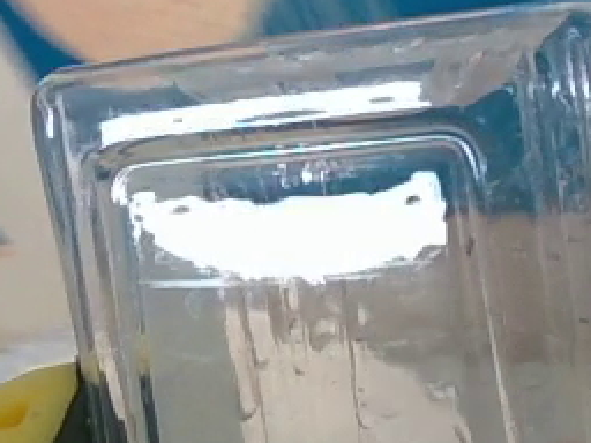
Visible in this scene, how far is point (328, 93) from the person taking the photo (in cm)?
9.0

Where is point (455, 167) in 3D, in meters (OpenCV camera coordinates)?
(0.016, -0.006, 0.091)

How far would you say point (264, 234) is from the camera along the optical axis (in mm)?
94

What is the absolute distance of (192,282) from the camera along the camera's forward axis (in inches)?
3.79

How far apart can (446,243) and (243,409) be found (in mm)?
27

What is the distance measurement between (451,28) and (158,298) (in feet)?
0.135

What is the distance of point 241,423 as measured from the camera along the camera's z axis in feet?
0.320

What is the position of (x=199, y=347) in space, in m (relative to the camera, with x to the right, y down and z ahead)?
(-0.010, 0.013, 0.097)

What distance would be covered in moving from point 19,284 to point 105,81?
28.66 inches

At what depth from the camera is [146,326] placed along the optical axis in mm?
97

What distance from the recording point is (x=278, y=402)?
3.83 inches

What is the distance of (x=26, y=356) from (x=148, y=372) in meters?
0.794

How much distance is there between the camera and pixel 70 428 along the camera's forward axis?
0.086 m

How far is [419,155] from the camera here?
0.297 feet

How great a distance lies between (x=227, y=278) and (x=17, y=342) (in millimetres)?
807

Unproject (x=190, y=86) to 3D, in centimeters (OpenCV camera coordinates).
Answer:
(-1.1, -1.4, 9.2)

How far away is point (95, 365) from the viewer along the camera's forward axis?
3.83 inches

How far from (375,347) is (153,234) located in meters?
0.026
